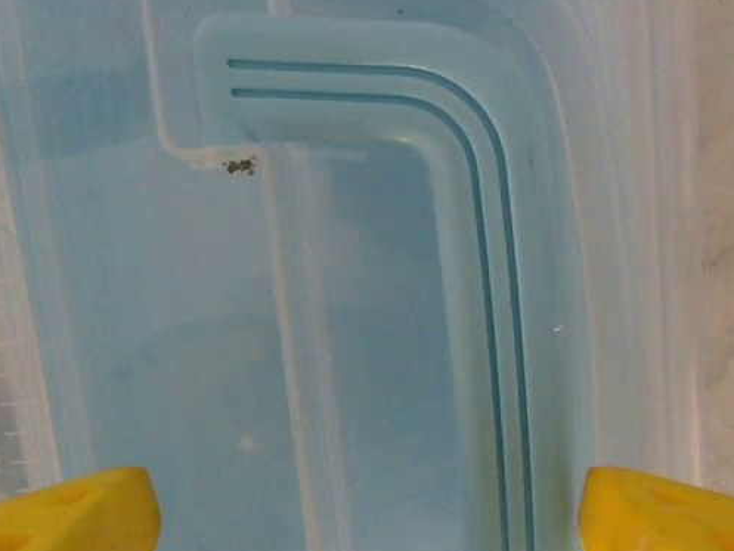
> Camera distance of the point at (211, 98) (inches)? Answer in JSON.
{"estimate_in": 7.9}
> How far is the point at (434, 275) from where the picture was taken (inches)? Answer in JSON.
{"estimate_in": 8.1}
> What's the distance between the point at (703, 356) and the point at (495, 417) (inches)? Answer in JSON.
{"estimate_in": 3.2}
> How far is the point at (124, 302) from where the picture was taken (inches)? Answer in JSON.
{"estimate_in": 8.5}
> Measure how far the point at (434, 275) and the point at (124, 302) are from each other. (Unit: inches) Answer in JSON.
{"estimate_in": 4.6}
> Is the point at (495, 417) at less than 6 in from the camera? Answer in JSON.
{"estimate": false}
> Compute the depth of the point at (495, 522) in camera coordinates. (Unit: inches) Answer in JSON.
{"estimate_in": 8.6}
